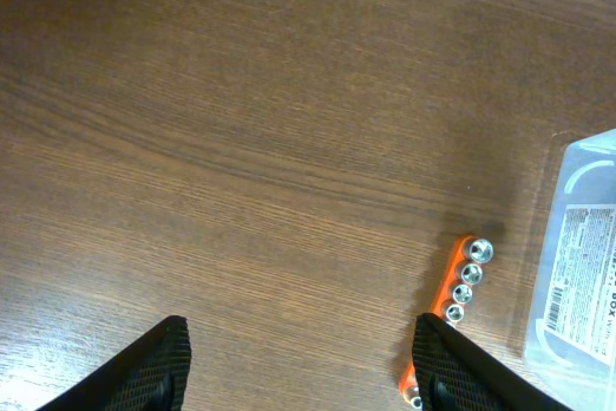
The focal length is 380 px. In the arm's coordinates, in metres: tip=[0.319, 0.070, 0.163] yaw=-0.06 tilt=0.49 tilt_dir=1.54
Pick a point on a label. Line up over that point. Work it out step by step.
Label: pixel (592, 265)
Going straight down, the gripper lands at: (306, 256)
Error right in the picture ≈ 0.178 m
Error up in the picture ≈ 0.001 m
Picture right, in the arm's axes = (cos(yaw), sin(yaw)) = (cos(-0.06), sin(-0.06)) = (0.998, -0.060)
Picture up, in the arm's axes = (-sin(yaw), cos(yaw)) = (0.060, 0.998)
Move = error right × picture right + error up × picture up = 0.178 × (0.998, -0.060) + 0.001 × (0.060, 0.998) = (0.178, -0.010) m
Goal = tip + move = (0.319, 0.070) + (0.178, -0.010) = (0.497, 0.060) m
Length of the move = √(0.178² + (-0.010)²) = 0.178 m
Lined up before the move (within 0.02 m)? 0.178 ≥ 0.02, so no
